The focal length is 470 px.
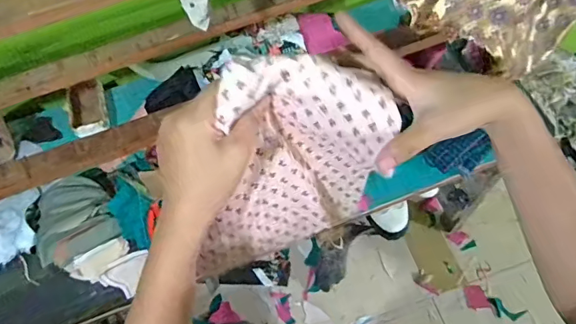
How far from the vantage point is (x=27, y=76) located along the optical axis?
674mm

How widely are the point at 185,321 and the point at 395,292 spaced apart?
1.05m

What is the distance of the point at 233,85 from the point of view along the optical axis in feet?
1.04

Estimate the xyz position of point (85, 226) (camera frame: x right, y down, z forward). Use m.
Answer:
(-0.334, 0.106, 0.778)

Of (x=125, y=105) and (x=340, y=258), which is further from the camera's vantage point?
(x=340, y=258)

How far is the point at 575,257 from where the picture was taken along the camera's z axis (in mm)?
372

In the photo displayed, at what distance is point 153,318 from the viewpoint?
1.124 feet

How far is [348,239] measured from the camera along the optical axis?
52.07 inches

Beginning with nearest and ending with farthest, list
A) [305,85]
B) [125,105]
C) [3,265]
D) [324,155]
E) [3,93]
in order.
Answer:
[305,85]
[324,155]
[3,93]
[3,265]
[125,105]

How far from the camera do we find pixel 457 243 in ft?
4.45

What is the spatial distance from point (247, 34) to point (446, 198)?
2.132 feet

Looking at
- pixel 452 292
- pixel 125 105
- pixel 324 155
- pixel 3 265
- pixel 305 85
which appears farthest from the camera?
pixel 452 292

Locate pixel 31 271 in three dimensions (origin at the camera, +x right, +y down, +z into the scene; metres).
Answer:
(-0.428, 0.183, 0.788)

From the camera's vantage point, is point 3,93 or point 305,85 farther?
point 3,93

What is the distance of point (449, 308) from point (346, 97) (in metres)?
1.11

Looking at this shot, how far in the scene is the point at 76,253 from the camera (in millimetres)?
781

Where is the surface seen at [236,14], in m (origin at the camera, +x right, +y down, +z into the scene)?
(-0.081, -0.233, 0.740)

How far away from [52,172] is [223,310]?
2.657ft

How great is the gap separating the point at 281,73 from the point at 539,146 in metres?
0.20

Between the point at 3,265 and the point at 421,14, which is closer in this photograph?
the point at 421,14

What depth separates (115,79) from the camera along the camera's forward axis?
1.00 meters

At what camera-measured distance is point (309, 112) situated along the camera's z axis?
0.36m

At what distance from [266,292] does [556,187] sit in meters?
1.05
